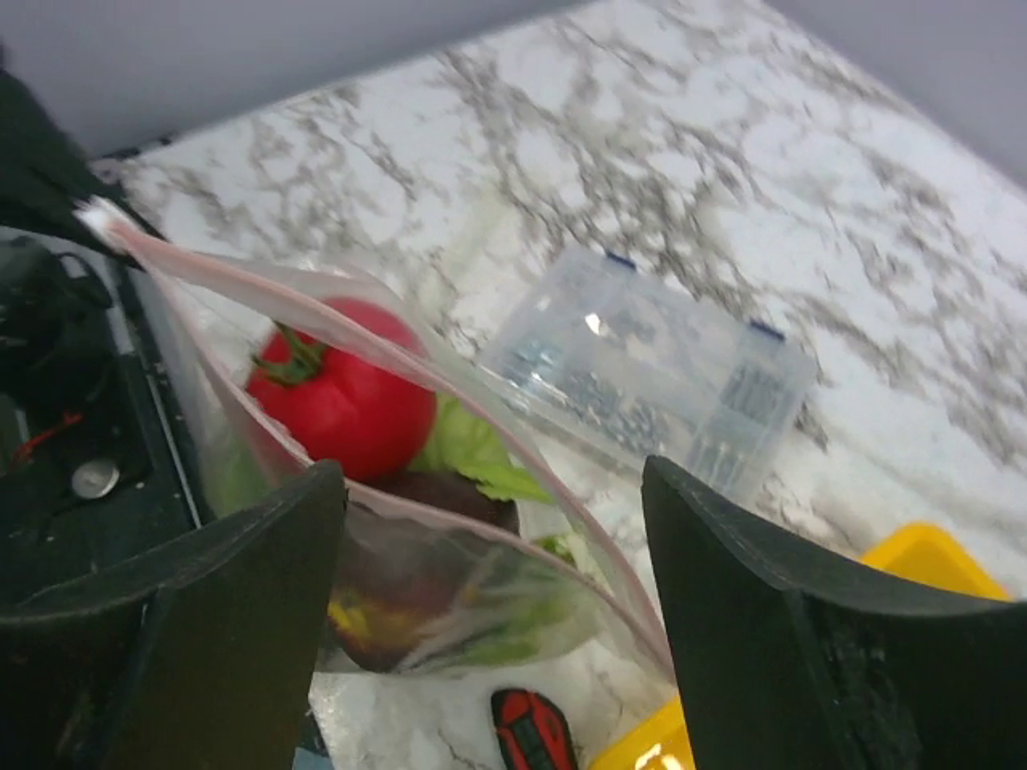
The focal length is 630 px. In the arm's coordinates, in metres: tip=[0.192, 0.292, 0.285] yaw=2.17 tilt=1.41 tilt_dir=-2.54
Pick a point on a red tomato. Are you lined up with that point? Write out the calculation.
Red tomato: pixel (358, 416)
Going straight down, the gripper lands at: (504, 648)
Offset right in the image ≈ -0.053 m
Offset up in the image ≈ 0.053 m
Image right, in the arm's axes = (cos(yaw), sin(yaw)) = (cos(2.17), sin(2.17)) = (-0.564, 0.826)
Image up, in the arm's axes = (-sin(yaw), cos(yaw)) = (-0.826, -0.564)
Move = offset right · image right + offset up · image up = -0.053 · (-0.564, 0.826) + 0.053 · (-0.826, -0.564) = (-0.014, -0.074) m
Target = tip + move = (0.192, 0.292) + (-0.014, -0.074) = (0.178, 0.218) m
Distance to move = √((-0.014)² + (-0.074)²) = 0.075 m
Lined up (within 0.02 m)? 0.075 ≥ 0.02, so no
